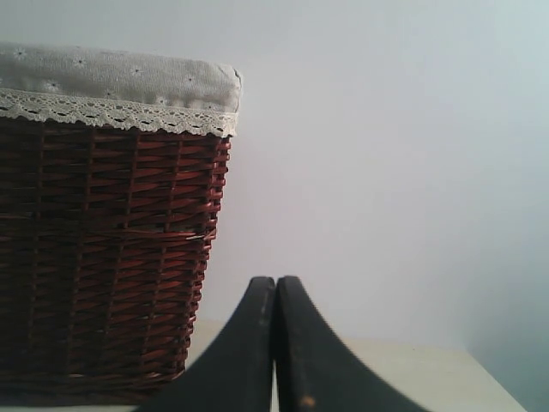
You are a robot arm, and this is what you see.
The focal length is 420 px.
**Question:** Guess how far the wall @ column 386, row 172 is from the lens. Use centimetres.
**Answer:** approximately 66.0 centimetres

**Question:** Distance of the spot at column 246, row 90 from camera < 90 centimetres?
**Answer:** yep

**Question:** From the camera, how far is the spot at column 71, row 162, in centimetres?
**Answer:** approximately 39.9 centimetres

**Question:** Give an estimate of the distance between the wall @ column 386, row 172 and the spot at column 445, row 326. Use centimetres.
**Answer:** approximately 29.2 centimetres

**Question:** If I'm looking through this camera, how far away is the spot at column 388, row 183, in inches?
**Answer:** approximately 26.2 inches

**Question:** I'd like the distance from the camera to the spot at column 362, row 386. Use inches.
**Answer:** approximately 2.7 inches

